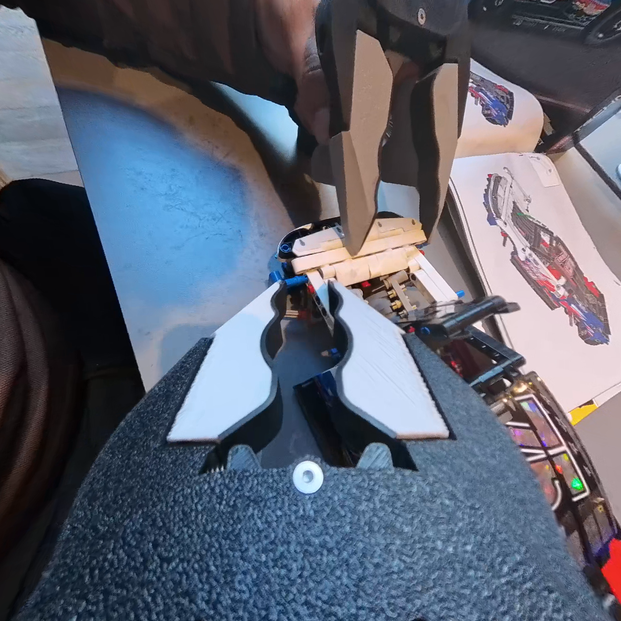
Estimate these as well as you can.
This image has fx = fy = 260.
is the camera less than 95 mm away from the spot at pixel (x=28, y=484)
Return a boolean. False
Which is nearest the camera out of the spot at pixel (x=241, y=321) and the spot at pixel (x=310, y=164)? The spot at pixel (x=241, y=321).
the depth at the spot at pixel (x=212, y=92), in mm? ~249 mm.
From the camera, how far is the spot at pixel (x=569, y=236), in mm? ~285 mm.
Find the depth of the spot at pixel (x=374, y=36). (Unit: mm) ~125 mm.
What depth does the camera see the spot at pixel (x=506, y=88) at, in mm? ~305 mm.
